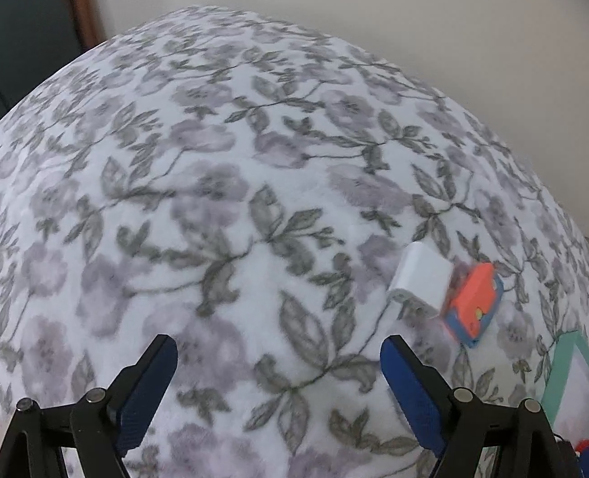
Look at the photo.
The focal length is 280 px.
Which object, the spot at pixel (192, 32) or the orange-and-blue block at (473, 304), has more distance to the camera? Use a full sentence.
In this photo, of the spot at pixel (192, 32) and the orange-and-blue block at (473, 304), the more distant one is the spot at pixel (192, 32).

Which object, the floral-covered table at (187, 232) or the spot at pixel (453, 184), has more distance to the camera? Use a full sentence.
In this photo, of the floral-covered table at (187, 232) and the spot at pixel (453, 184), the more distant one is the spot at pixel (453, 184).

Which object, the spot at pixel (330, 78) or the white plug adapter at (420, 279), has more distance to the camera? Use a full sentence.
In this photo, of the spot at pixel (330, 78) and the white plug adapter at (420, 279), the more distant one is the spot at pixel (330, 78).

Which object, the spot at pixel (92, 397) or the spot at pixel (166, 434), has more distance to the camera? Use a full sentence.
In this photo, of the spot at pixel (92, 397) and the spot at pixel (166, 434), the more distant one is the spot at pixel (166, 434).

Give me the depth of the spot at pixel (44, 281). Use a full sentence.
The distance from the camera to the spot at pixel (44, 281) is 164 mm.

